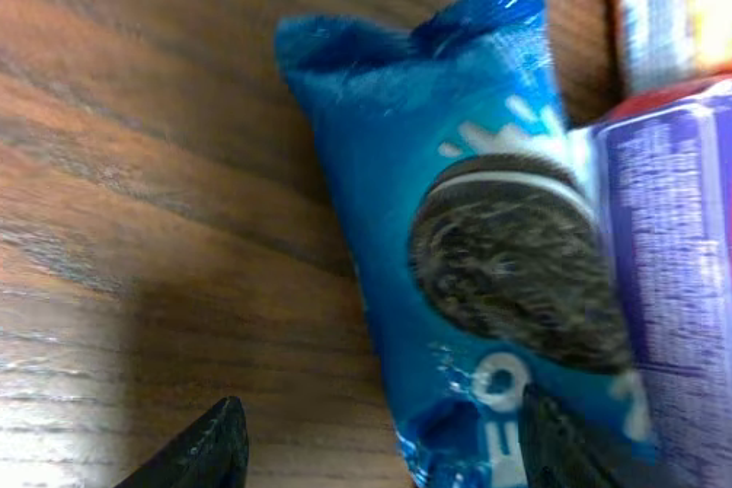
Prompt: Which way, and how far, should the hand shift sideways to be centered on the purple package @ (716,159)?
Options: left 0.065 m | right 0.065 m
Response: right 0.065 m

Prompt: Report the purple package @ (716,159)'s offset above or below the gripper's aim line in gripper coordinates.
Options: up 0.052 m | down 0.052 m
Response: up 0.052 m

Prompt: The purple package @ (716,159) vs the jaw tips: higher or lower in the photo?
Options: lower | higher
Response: higher

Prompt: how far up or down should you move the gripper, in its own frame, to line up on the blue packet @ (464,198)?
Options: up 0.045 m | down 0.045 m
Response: up 0.045 m

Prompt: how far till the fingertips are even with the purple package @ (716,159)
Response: 0.016 m

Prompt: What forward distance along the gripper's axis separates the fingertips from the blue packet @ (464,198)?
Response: 0.013 m

